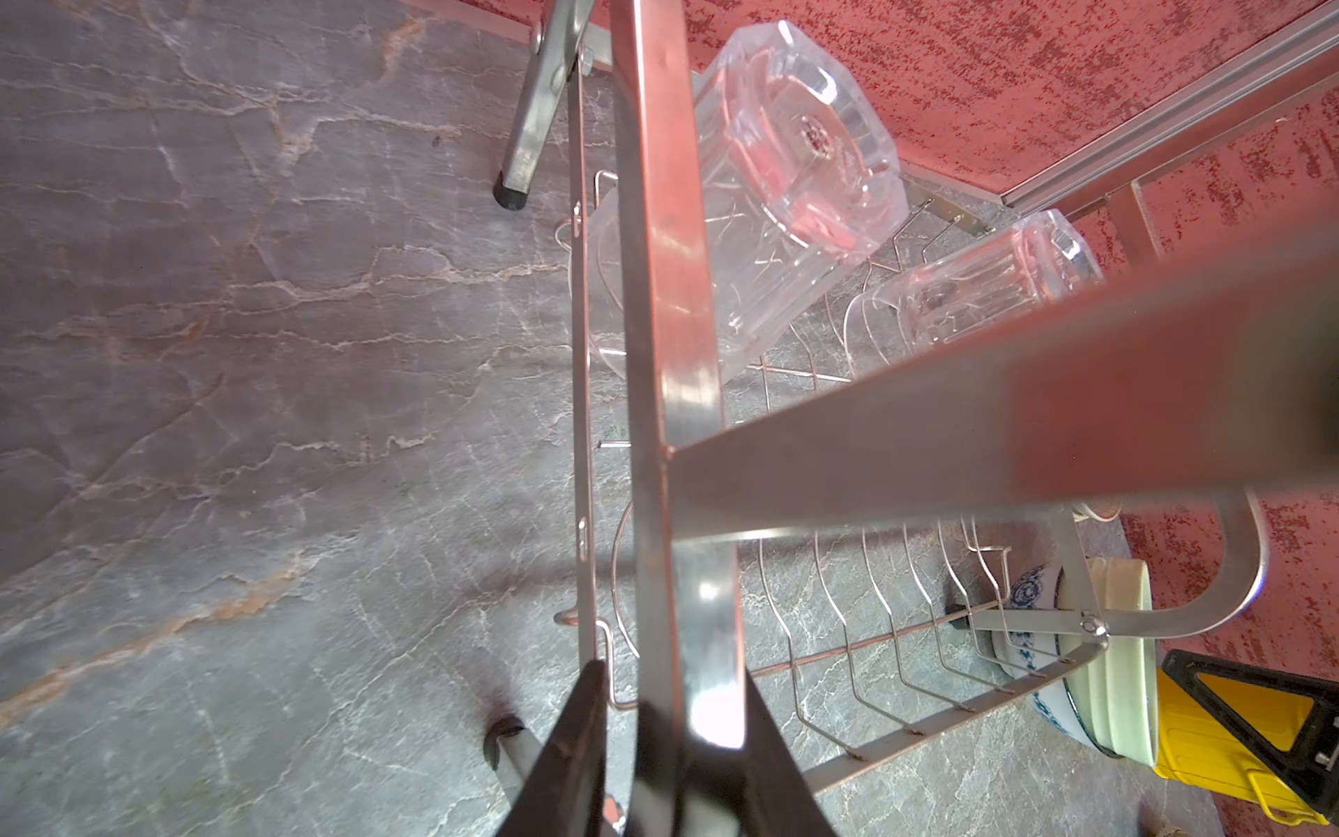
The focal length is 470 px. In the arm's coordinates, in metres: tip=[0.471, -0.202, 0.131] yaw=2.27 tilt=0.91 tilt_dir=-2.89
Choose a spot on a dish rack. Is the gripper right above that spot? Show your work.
Dish rack: at (708, 736)
Going straight down, the gripper lands at: (515, 637)
Offset right in the image ≈ -0.010 m (as if seen from straight overhead; perspective puts the point's pixel right of the landing spot)
Offset up in the image ≈ -0.001 m
Image right, in the arm's axes = (cos(yaw), sin(yaw)) = (cos(2.27), sin(2.27)) = (-0.644, 0.765)
Image up, in the arm's axes = (-sin(yaw), cos(yaw)) = (-0.765, -0.644)
Move = offset right × image right + offset up × image up = -0.010 × (-0.644, 0.765) + (-0.001) × (-0.765, -0.644) = (0.007, -0.007) m
New position = tip + move = (0.471, -0.202) + (0.007, -0.007) = (0.478, -0.209) m
Length of the move = √(0.007² + (-0.007)²) = 0.010 m
Lined up (within 0.02 m)? 0.010 < 0.02, so yes
